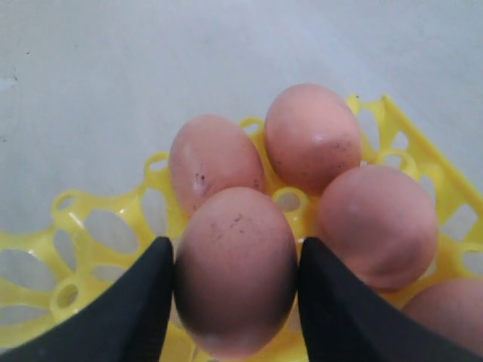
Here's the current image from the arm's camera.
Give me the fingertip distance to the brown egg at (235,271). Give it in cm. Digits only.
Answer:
2.5
